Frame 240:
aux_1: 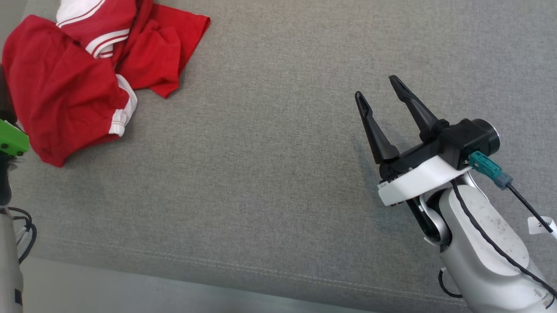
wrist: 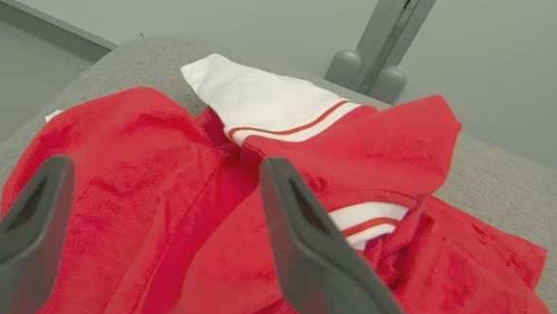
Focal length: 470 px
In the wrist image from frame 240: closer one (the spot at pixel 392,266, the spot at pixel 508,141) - the spot at pixel 392,266
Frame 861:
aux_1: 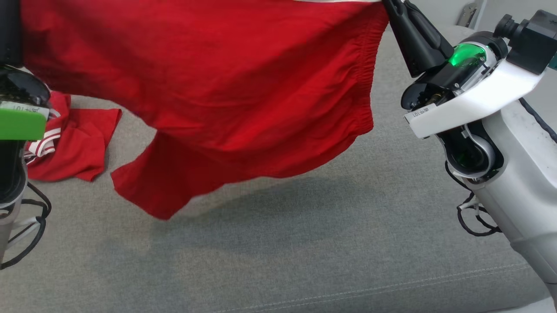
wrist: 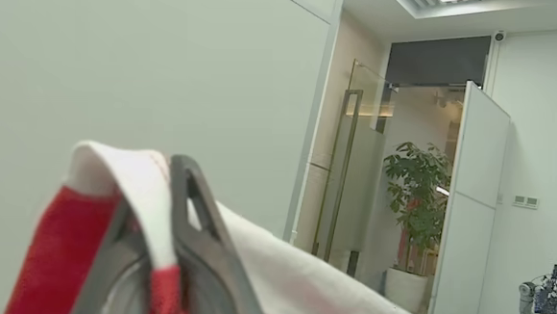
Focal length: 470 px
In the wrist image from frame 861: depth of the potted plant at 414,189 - 480.5 cm
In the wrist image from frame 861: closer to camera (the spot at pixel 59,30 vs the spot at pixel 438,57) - the spot at pixel 59,30
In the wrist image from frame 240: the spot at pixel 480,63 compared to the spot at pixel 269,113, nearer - the spot at pixel 269,113
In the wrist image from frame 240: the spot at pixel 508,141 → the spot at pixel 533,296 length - 51.1 cm
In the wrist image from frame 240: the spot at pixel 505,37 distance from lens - 63.3 cm
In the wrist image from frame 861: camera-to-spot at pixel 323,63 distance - 104.0 cm
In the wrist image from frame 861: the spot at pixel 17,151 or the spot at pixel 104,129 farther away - the spot at pixel 104,129
